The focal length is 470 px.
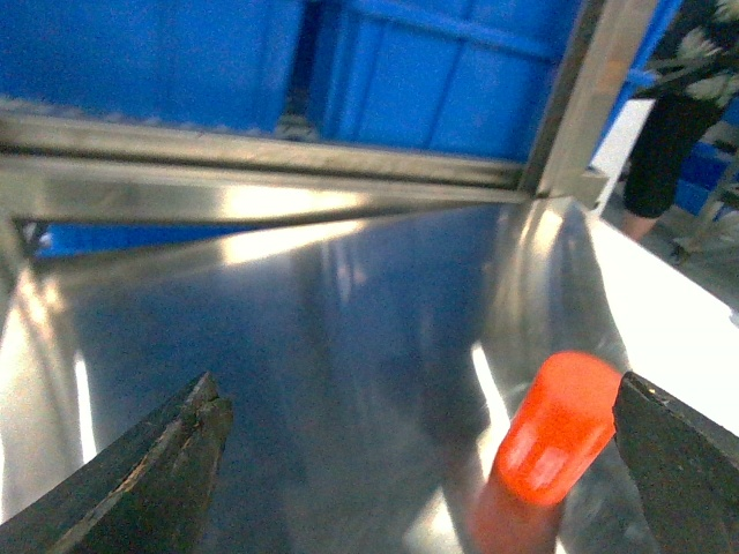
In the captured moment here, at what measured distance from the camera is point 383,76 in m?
0.522

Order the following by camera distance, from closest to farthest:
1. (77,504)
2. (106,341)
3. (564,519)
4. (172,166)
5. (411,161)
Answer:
(77,504) < (564,519) < (106,341) < (172,166) < (411,161)

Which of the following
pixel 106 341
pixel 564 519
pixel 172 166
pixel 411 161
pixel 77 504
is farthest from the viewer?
pixel 411 161

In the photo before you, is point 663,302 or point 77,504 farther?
point 663,302

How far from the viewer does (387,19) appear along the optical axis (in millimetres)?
481

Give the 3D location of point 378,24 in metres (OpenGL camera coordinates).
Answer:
(0.001, 0.273, -0.484)

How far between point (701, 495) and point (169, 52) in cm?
55.1

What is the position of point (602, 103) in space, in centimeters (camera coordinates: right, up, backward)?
(27.1, 22.0, -55.5)

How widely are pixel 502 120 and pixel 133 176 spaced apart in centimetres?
45.2

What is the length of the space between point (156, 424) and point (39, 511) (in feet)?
0.064

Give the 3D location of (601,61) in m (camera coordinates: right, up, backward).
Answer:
(0.252, 0.252, -0.517)

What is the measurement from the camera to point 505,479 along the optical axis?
280 mm

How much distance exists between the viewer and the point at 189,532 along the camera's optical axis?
8.5 centimetres

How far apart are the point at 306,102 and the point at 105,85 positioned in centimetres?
23.8

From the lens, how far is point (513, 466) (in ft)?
0.892

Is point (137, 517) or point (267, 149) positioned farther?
point (267, 149)

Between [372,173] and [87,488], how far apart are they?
1.660 feet

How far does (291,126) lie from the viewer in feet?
1.895

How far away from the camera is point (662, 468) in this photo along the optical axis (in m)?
0.084

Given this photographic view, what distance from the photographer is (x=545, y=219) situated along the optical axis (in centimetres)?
58.3

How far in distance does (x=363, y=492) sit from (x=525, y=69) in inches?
21.09

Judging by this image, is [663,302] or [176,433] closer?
[176,433]

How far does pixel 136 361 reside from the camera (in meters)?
0.324
